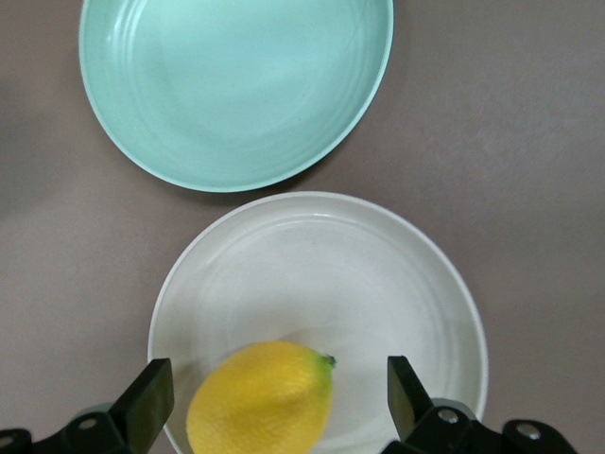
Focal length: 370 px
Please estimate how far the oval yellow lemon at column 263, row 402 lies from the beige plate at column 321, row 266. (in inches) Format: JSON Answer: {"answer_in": 3.4}
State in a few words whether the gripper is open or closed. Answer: The gripper is open.
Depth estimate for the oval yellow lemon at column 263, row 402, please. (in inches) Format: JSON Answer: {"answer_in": 6.9}
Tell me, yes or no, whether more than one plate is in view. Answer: Yes, more than one.
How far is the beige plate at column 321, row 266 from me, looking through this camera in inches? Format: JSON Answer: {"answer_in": 8.9}
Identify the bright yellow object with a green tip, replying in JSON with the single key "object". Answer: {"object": "lemon"}
